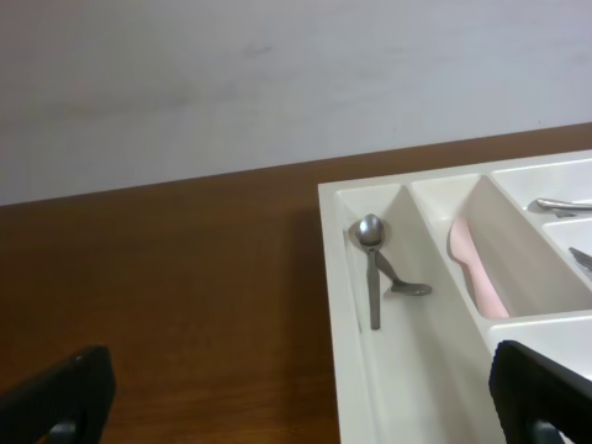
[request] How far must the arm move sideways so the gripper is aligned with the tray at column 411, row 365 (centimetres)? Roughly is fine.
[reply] 8 centimetres right
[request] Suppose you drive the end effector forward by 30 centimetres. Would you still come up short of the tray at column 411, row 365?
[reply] No
